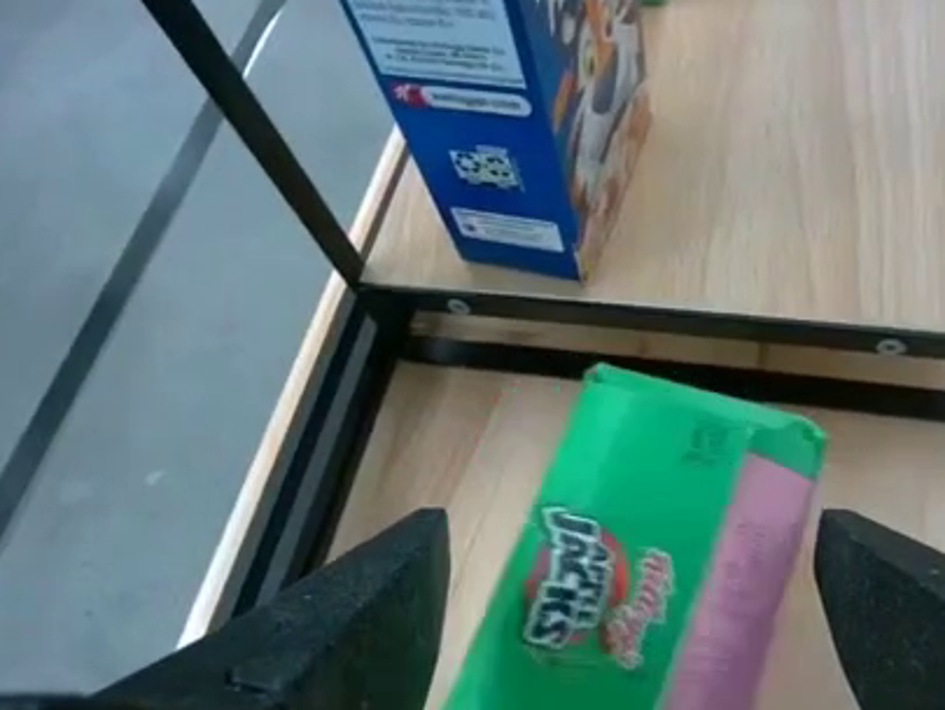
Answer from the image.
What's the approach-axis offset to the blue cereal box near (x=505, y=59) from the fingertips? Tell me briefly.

Around 76mm to go.

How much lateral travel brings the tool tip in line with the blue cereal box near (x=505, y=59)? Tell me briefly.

About 23mm left.

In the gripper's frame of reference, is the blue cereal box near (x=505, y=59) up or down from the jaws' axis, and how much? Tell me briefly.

A correction of 70mm up.

